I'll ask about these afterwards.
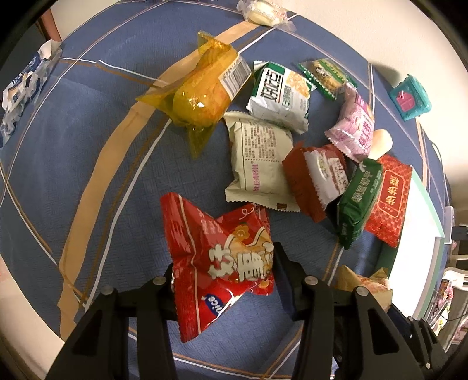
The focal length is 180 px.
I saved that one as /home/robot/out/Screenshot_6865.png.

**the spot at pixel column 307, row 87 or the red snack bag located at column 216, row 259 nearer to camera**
the red snack bag located at column 216, row 259

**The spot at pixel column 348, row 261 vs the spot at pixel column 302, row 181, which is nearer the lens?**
the spot at pixel column 302, row 181

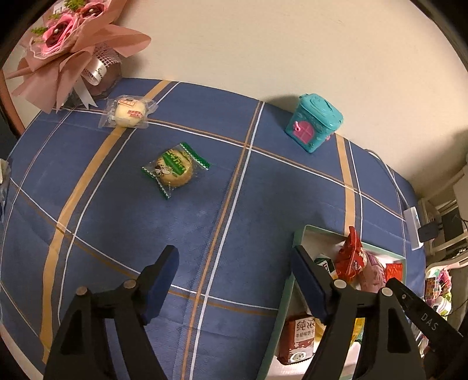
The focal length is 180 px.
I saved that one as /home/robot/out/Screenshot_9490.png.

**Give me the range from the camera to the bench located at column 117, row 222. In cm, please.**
19.7 centimetres

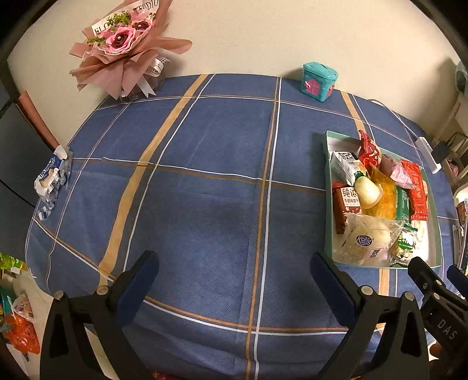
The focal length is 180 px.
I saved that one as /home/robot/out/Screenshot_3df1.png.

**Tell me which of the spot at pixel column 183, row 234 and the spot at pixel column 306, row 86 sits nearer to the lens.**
the spot at pixel column 183, row 234

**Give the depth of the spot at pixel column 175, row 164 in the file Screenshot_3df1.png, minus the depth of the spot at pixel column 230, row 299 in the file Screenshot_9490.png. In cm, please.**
10.8 centimetres

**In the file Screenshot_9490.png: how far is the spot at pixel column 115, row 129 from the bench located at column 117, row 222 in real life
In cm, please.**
17.9 centimetres

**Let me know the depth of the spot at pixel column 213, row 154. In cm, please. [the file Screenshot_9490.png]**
26.4 centimetres

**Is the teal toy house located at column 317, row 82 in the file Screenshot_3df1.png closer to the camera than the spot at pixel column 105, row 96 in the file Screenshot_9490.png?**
nope

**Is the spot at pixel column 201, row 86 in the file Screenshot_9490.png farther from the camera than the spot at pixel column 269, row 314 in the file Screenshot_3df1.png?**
yep

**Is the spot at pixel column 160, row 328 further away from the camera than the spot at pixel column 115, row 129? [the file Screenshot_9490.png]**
nope

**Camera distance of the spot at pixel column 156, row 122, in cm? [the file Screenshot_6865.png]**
13.5 centimetres

